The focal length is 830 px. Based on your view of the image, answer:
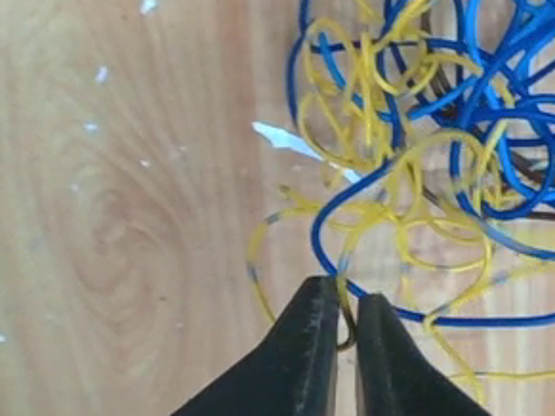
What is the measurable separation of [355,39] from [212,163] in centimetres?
4.9

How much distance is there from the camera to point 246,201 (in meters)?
0.22

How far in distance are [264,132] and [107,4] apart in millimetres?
49

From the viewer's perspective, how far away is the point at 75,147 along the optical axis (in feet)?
0.71

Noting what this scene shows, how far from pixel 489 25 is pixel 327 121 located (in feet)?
0.15

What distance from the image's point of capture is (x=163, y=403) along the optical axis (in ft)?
0.80

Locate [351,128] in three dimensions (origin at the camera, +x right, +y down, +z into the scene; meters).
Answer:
(0.019, -0.020, 0.210)

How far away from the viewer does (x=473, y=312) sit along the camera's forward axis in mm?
231

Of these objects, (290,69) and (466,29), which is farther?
(290,69)

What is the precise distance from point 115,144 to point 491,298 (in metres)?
0.11

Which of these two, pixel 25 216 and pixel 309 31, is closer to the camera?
pixel 309 31

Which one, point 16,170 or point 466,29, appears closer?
point 466,29

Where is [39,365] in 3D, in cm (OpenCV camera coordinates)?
(-6.7, 4.4, 24.0)

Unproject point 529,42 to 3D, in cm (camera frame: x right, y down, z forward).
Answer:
(5.9, -3.9, 18.8)

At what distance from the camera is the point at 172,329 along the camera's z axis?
23.4 centimetres

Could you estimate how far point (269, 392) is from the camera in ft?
0.31

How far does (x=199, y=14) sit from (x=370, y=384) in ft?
0.42

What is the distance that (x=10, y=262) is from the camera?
0.23 meters

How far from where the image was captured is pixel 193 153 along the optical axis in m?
0.21

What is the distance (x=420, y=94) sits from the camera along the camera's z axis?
0.20 meters

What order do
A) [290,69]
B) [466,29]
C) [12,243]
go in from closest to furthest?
[466,29] < [290,69] < [12,243]

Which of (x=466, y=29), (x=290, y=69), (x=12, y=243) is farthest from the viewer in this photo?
(x=12, y=243)

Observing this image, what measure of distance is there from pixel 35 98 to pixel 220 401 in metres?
0.14
